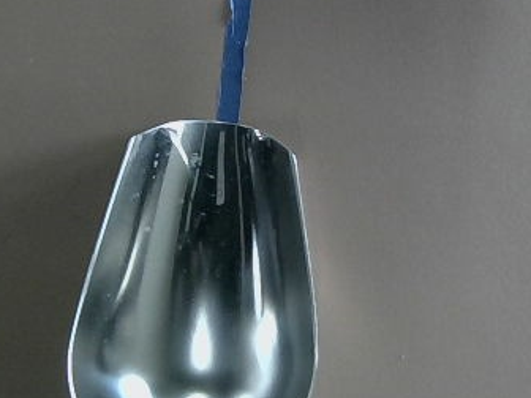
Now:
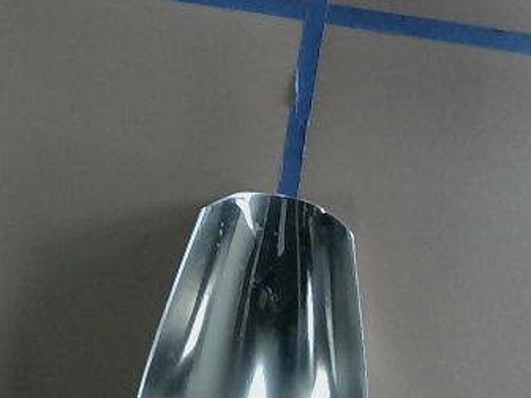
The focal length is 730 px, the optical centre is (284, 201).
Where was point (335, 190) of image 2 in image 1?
[278, 113]
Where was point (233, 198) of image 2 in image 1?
[166, 127]
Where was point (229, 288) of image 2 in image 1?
[166, 222]
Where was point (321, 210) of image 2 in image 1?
[260, 137]
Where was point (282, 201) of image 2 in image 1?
[220, 128]
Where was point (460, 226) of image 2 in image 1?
[413, 146]
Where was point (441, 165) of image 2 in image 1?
[390, 81]
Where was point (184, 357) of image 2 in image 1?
[120, 297]
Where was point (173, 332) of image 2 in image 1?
[107, 271]
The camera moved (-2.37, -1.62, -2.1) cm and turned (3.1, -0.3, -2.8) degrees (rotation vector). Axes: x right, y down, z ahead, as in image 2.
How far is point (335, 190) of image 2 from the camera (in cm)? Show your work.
In image 1: (278, 113)
Lens distortion: small
With the camera's turn undone = (278, 113) rotated by (-3.1, 0.3, 2.8) degrees = (285, 153)
Disparity in x = 285 - 335 = -50 px
Pixels from centre = 285 - 284 = 1 px
Depth = (focal length * move right - pixels from centre * move ahead) / disparity = (730 * (-2.37) - 1 * (-2.1)) / (-50) = (-1730.1 - (-2.1)) / (-50) = -1728 / (-50) = 34.6 cm
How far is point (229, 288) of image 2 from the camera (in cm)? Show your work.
In image 1: (166, 222)
Lens distortion: small
With the camera's turn undone = (166, 222) rotated by (-3.1, 0.3, 2.8) degrees = (168, 256)
Disparity in x = 168 - 229 = -61 px
Pixels from centre = 168 - 284 = -116 px
Depth = (focal length * move right - pixels from centre * move ahead) / disparity = (730 * (-2.37) - (-116) * (-2.1)) / (-61) = (-1730.1 - 243.6) / (-61) = -1973.7 / (-61) = 32.4 cm
